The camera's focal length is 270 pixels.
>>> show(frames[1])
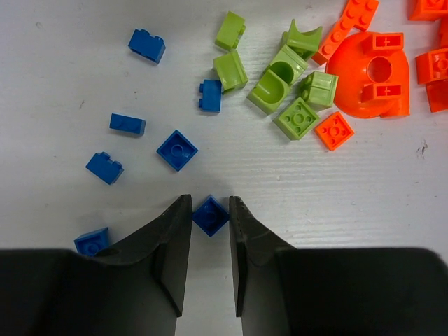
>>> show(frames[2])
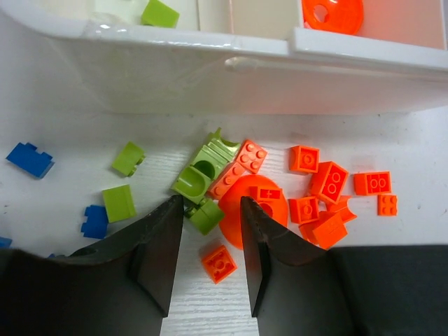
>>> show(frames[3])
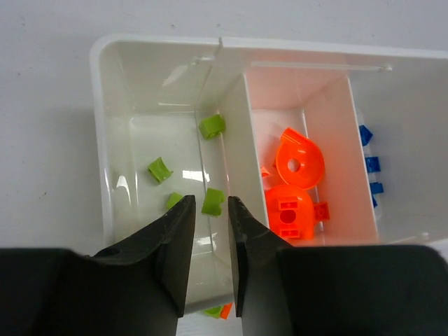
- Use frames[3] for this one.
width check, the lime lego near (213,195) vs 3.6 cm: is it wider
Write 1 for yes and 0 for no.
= 0
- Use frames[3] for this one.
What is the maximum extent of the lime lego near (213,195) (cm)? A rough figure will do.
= 2
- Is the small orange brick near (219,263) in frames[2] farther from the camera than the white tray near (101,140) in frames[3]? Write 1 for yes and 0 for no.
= 1
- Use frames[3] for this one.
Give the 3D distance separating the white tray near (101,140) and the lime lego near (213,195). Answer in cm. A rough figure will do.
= 12
